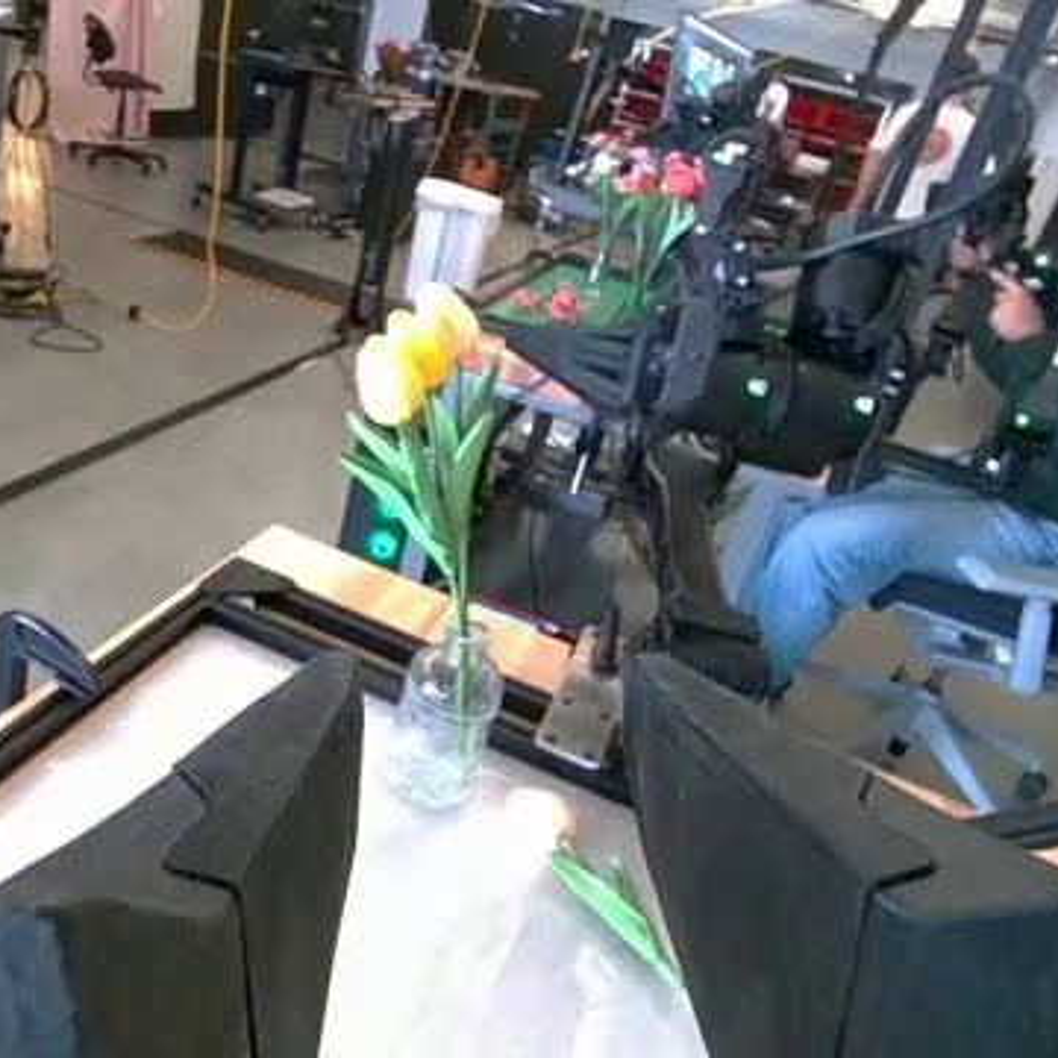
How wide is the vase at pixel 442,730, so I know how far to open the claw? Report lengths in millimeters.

61

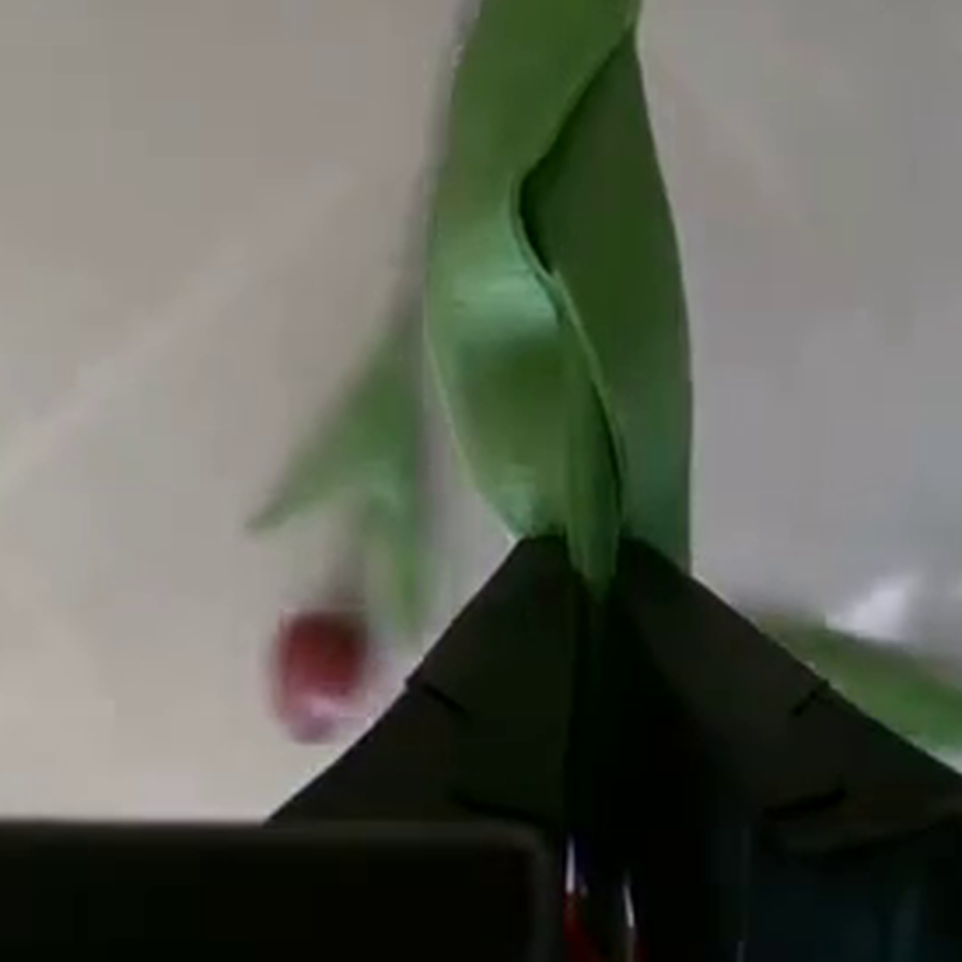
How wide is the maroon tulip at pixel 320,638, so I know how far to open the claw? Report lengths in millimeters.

33

